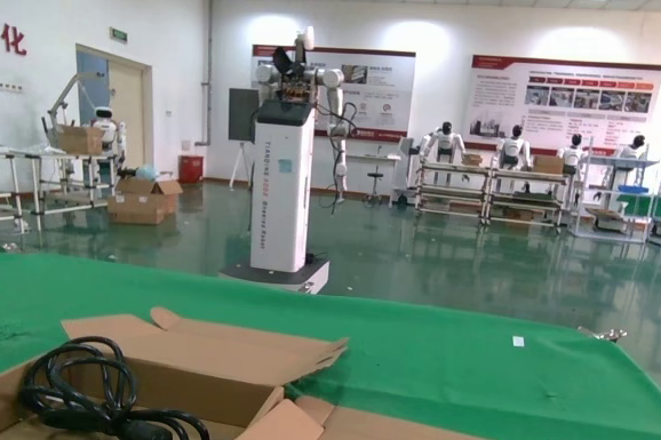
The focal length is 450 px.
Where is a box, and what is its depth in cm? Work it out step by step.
Pixel: (78, 141)
Endpoints: (79, 154), (80, 127)
Span in pixels = sqrt((80 - 79)^2 + (154 - 127)^2) = 27 px
Physical span: about 27.6 cm
Distance from the camera = focal length * physical span / span in pixels = 450 * 27.6 / 27 = 460.0 cm
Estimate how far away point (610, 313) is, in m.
3.13
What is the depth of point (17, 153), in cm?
401.0
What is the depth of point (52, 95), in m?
4.85
